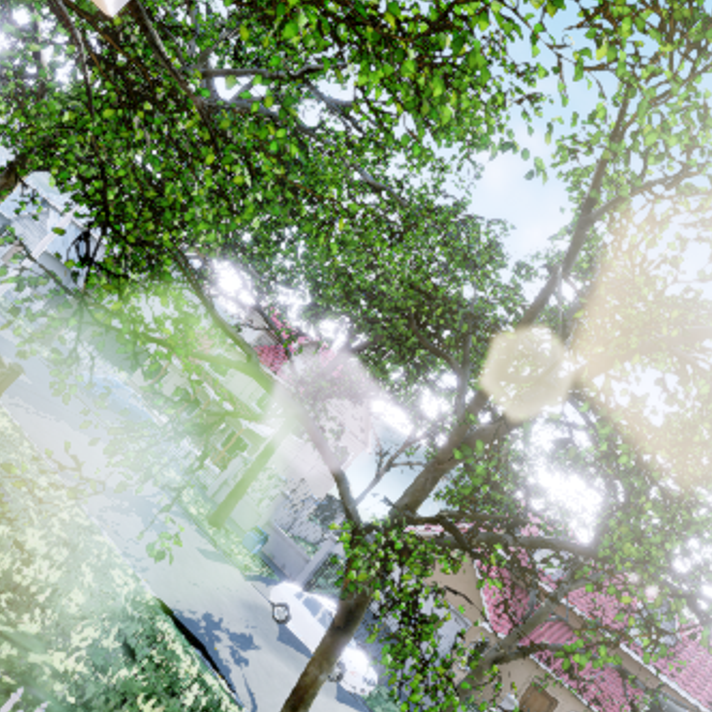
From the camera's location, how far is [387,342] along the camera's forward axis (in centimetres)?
1400

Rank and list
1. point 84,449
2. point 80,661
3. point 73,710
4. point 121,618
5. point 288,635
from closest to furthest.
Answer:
point 73,710 → point 80,661 → point 121,618 → point 288,635 → point 84,449

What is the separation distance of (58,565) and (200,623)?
4370 millimetres

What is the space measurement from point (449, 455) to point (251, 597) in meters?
13.6

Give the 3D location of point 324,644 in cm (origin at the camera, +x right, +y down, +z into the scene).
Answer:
(-48, 504, 1182)

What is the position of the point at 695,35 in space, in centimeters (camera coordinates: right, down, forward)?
(336, -313, 652)

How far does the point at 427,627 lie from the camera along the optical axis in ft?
25.4

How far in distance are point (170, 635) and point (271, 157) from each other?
39.2ft

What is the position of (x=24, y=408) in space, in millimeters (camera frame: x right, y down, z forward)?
(-11216, 1935, 25344)

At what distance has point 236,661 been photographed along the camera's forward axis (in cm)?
1715

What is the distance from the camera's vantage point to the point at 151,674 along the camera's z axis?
13079 mm

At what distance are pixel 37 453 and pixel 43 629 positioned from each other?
10612 mm

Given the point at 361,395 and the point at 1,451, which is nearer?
the point at 1,451

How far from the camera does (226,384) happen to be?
41835 millimetres

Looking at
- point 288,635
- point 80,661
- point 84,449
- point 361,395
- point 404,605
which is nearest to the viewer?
point 404,605

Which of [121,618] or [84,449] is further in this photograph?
[84,449]

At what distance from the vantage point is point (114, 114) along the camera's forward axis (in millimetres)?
9006

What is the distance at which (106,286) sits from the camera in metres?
8.37

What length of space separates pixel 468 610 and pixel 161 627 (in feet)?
55.0

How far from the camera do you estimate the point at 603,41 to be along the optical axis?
16.1 feet

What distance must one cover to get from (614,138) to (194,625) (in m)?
15.1

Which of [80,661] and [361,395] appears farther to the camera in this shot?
[361,395]

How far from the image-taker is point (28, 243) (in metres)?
55.4
